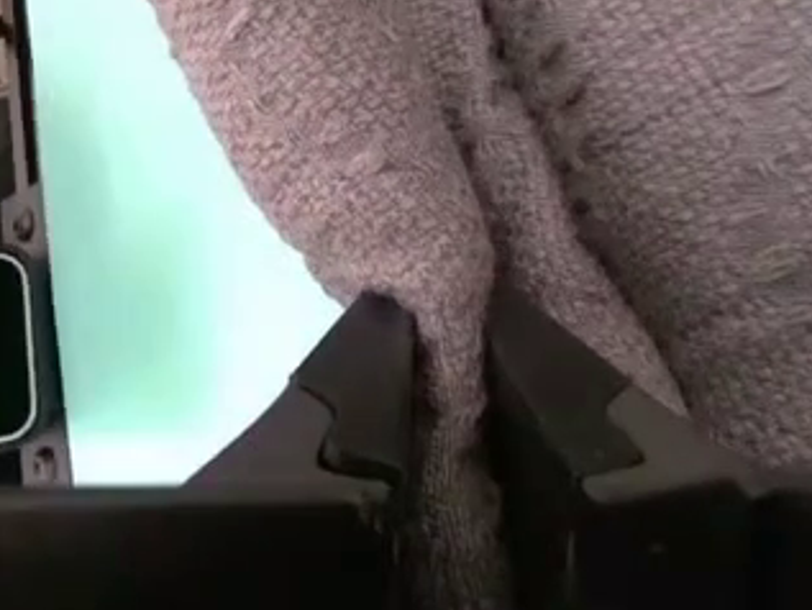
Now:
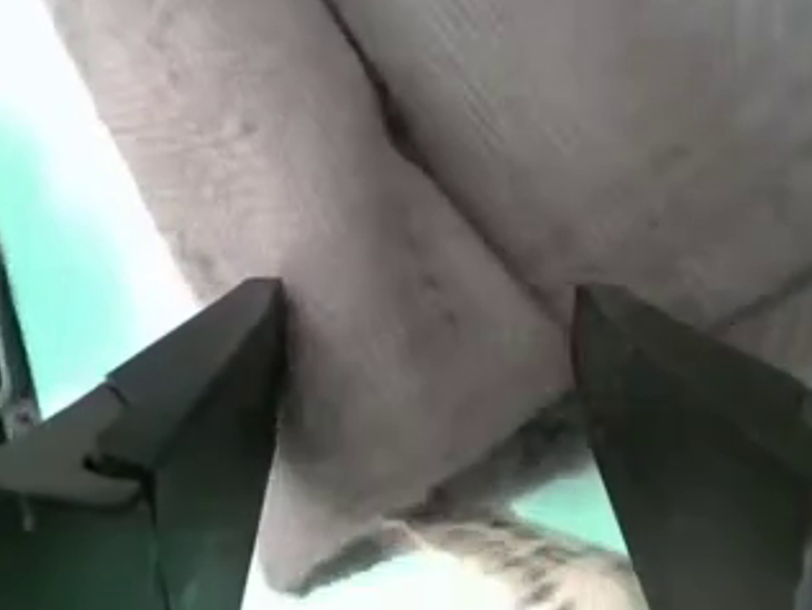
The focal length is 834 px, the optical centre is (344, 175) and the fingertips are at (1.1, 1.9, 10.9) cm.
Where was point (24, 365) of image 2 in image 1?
[56, 393]
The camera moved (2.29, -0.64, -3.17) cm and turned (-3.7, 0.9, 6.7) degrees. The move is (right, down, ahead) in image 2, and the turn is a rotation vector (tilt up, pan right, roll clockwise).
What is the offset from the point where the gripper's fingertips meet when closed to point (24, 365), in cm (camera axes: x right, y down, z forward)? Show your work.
Match in image 1: (56, 393)
Lens distortion: small
Corrected for the turn = (56, 393) rotated by (3.7, -0.9, -6.7) degrees = (70, 370)
Disparity in x = 70 - 24 = 46 px
Pixels from centre = 70 - 344 = -274 px
Depth = (focal length * move right - pixels from centre * move ahead) / disparity = (834 * 2.29 - (-274) * (-3.17)) / 46 = (1909.86 - 868.58) / 46 = 1041.28 / 46 = 22.6 cm
Right of the camera = (x - centre x) * depth / focal length = (24 - 344) * 22.6 / 834 = -8.7 cm
Down from the camera = (y - centre y) * depth / focal length = (365 - 175) * 22.6 / 834 = 5.1 cm
Offset = (right, down, depth) - fingertips = (-8.7, 5.1, 22.6) - (1.1, 1.9, 10.9) = (-9.8, 3.2, 11.7) cm
Would the fingertips close on that exact spot? no
